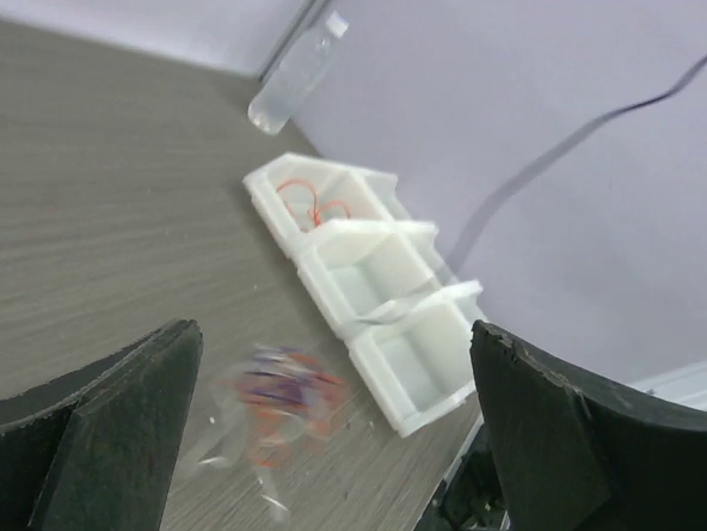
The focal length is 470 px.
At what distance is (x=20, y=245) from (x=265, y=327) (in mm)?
223

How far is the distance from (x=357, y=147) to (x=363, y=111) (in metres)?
0.066

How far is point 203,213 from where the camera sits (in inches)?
20.85

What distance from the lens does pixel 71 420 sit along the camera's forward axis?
76 millimetres

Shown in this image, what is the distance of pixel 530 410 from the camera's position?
0.103 meters

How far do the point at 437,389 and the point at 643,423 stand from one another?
57.2 cm

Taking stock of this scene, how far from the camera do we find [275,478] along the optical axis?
1.232 ft

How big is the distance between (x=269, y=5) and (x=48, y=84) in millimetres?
453

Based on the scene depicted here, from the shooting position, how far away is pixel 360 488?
0.427 m

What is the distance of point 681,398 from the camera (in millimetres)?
451

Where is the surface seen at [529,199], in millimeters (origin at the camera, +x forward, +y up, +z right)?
(762, 107, 284)

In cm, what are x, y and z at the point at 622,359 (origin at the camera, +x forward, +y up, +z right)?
(73.2, -14.7, 42.1)

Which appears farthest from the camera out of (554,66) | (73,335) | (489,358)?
(554,66)

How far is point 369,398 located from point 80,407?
0.459 m

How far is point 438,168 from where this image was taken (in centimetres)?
82.5

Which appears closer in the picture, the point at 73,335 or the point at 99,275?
the point at 73,335

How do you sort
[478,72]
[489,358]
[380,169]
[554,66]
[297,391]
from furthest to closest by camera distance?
[380,169]
[478,72]
[554,66]
[297,391]
[489,358]

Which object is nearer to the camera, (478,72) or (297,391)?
(297,391)

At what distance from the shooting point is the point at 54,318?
0.337 m

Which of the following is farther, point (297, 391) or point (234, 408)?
point (297, 391)

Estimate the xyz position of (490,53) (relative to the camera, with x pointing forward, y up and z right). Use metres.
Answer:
(0.759, 0.341, 0.220)

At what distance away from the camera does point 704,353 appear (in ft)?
2.229

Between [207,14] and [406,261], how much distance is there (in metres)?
0.509
